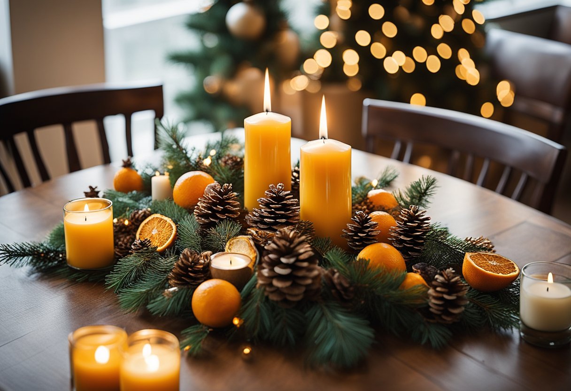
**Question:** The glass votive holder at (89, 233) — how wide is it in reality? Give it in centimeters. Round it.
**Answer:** 7 centimeters wide.

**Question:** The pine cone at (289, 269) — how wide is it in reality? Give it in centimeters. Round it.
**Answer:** 7 centimeters wide.

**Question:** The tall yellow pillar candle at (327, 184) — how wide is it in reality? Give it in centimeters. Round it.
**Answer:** 7 centimeters wide.

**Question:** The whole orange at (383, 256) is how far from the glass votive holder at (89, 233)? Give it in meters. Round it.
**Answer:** Looks like 0.41 meters.

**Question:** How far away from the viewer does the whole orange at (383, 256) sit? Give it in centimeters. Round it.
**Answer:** Somewhere near 113 centimeters.

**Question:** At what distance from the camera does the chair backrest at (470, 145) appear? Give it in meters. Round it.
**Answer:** Roughly 1.72 meters from the viewpoint.

